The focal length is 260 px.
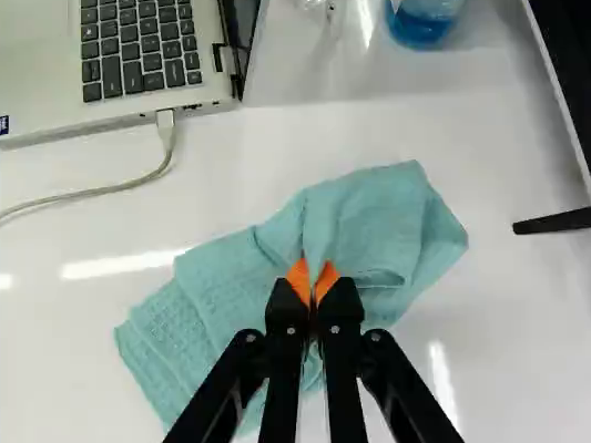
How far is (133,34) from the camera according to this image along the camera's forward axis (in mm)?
245

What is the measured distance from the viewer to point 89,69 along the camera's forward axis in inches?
9.47

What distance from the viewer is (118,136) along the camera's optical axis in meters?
0.243

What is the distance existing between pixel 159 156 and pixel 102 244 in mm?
87

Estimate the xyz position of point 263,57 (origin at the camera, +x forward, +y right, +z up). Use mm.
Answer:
(256, -30, 158)

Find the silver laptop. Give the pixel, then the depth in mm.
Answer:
(40, 48), 246 mm

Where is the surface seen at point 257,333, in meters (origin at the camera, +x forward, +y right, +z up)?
(0.130, -0.018, -0.055)

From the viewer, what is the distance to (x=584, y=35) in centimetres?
17.7

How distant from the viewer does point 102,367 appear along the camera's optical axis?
20.9cm

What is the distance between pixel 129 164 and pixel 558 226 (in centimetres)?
36.8

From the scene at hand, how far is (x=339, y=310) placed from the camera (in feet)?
0.445

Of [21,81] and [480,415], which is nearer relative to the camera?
[480,415]

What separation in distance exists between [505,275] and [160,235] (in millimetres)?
294

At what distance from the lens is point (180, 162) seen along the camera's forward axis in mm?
239

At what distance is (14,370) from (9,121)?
206 mm

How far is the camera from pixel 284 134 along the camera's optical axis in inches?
9.53

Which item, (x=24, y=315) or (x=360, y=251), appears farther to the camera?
(x=24, y=315)

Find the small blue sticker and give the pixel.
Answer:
(0, 126)
